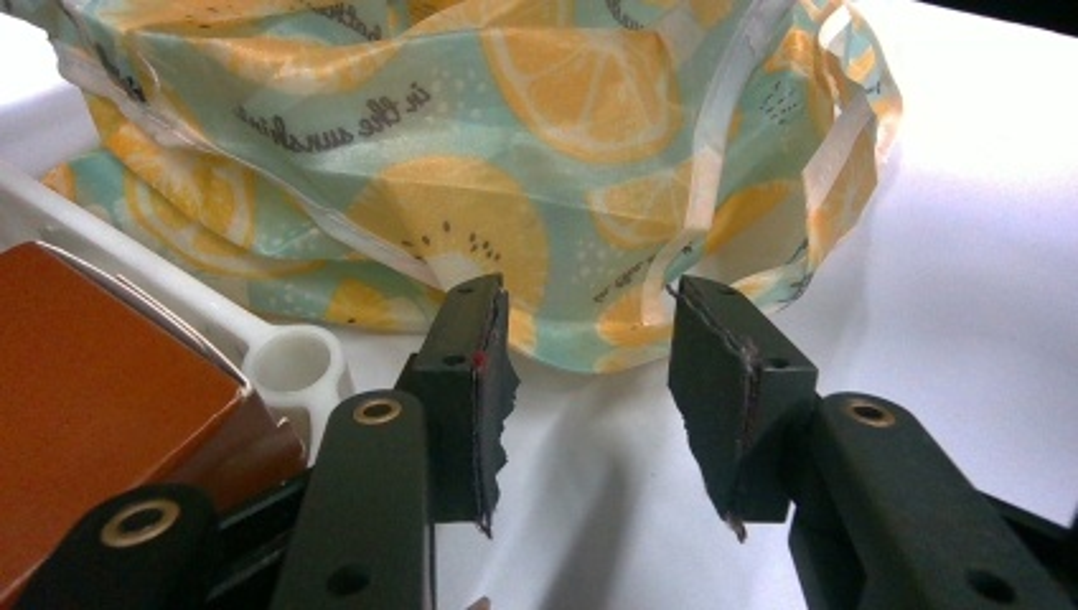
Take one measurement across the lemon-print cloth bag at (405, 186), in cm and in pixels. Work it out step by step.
True size ≈ 17.6 cm
Edges: (54, 186), (875, 186)
Size in the image = 875 − 54 = 821 px
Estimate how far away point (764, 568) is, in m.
0.112
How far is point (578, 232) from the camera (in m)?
0.100
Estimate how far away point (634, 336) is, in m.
0.106
